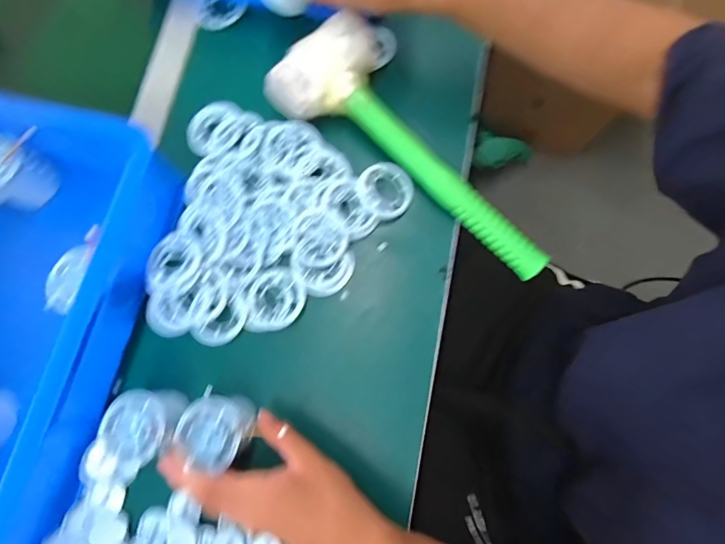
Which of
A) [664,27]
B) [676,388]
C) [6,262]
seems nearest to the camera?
[676,388]

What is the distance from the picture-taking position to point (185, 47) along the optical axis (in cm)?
47.0

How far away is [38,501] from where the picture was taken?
13.05 inches

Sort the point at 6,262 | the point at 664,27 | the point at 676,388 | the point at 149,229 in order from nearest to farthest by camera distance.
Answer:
the point at 676,388
the point at 664,27
the point at 149,229
the point at 6,262

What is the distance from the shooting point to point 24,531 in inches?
12.64

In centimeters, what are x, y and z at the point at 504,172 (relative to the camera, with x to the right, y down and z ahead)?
(42.6, -29.7, 117.8)

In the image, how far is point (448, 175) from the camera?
391 mm

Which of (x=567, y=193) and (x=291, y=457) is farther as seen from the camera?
(x=567, y=193)

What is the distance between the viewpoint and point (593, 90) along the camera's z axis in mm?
372

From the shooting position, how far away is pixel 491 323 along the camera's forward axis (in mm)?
511

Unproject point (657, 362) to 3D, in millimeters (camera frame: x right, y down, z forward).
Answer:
(225, 69, 299)

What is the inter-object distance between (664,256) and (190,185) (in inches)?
51.08

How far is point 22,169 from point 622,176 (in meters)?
1.267

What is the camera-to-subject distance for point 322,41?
1.298 feet

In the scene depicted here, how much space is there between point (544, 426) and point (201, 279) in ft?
1.359

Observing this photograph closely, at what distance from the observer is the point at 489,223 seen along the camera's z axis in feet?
1.237

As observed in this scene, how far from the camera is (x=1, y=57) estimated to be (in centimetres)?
113.4

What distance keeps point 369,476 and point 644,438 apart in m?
0.230

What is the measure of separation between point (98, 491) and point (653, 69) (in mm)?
617

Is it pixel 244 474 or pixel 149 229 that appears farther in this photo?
pixel 149 229

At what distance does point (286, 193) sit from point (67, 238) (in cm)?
34.2

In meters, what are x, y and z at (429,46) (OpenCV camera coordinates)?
(0.076, -0.257, 0.449)

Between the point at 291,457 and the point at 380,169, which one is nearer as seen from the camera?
the point at 291,457
